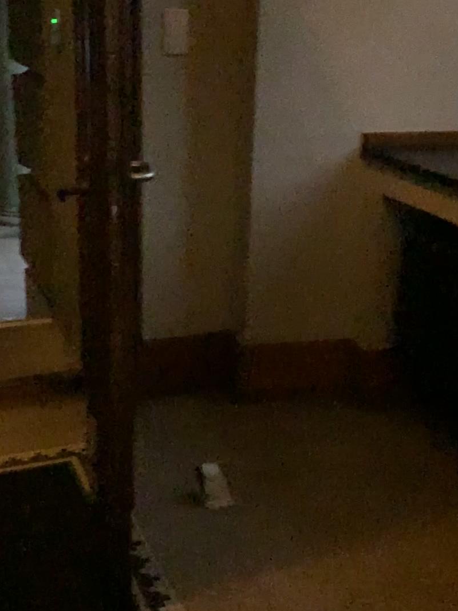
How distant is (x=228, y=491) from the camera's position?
2.68 meters

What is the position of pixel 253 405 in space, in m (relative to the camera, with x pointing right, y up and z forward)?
(0.09, -0.35, 3.21)

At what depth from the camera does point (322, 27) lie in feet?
9.48

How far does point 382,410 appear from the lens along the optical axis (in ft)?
10.5

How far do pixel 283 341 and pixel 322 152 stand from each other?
0.68 m

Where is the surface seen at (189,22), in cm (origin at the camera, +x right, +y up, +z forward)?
(-13, 91, 290)

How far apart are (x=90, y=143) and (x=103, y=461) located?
726 millimetres

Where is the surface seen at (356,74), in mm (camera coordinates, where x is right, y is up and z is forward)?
(420, 757, 2973)

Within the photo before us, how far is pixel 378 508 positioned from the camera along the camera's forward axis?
2616 millimetres

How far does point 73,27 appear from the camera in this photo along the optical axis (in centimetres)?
174

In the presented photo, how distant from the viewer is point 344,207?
3.12m

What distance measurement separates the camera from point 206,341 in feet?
10.9

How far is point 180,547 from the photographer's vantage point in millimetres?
2403

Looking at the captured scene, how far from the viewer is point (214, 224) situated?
3175mm
